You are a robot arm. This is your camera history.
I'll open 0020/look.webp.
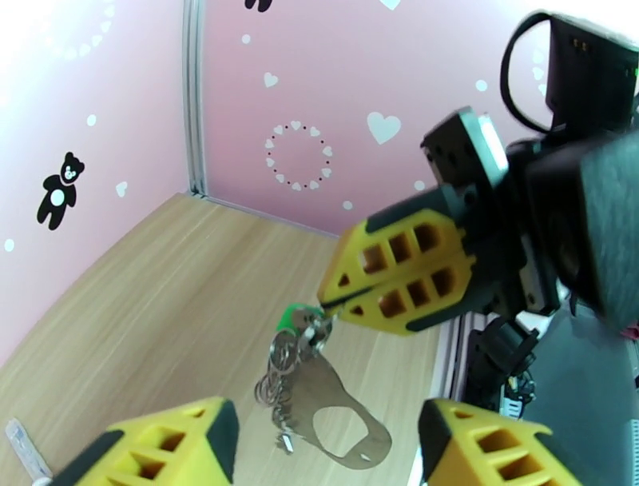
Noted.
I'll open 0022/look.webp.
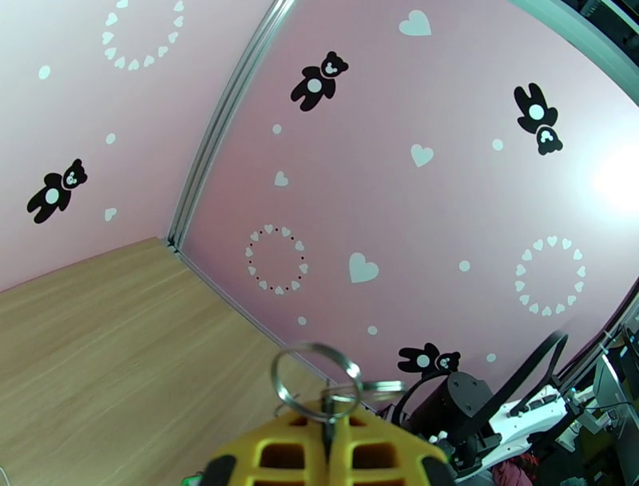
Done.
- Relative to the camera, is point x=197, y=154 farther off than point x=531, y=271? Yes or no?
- Yes.
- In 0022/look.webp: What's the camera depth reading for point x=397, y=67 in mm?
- Its depth is about 609 mm.
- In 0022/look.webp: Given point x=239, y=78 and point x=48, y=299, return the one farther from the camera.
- Point x=239, y=78 is the farther one.
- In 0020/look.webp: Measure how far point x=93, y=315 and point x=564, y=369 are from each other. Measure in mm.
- About 895 mm, straight-line.
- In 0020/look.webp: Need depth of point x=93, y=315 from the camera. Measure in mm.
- Approximately 485 mm.
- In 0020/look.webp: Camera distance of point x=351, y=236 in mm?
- Maybe 131 mm.
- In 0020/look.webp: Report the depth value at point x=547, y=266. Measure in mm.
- Depth: 128 mm.
